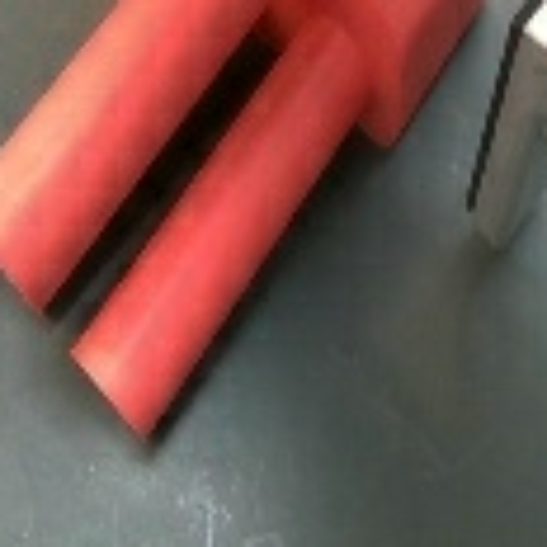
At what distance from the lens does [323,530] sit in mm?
121

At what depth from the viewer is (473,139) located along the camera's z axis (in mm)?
143

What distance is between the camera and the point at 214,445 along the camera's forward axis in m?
0.125

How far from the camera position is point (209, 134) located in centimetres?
14.3

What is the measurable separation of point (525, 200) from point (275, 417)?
2.09 inches

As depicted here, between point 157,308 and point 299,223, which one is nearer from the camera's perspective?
point 157,308

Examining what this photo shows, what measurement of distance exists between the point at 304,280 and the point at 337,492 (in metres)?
0.028

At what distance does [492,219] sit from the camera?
0.127 m

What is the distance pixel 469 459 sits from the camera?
12.4 cm

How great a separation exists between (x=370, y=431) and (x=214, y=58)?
53 millimetres

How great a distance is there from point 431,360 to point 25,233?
7.0cm

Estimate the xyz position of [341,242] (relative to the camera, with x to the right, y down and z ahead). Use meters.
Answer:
(0.013, -0.004, 0.136)

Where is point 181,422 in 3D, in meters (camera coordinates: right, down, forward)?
(-0.015, 0.018, 0.127)

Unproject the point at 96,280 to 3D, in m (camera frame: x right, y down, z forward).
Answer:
(-0.032, 0.001, 0.135)

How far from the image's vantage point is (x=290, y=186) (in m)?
0.123

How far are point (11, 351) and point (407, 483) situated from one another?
6.9 cm

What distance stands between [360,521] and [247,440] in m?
0.021

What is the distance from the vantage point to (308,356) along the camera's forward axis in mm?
130

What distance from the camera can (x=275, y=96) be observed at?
123 millimetres

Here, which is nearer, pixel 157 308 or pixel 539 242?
pixel 157 308
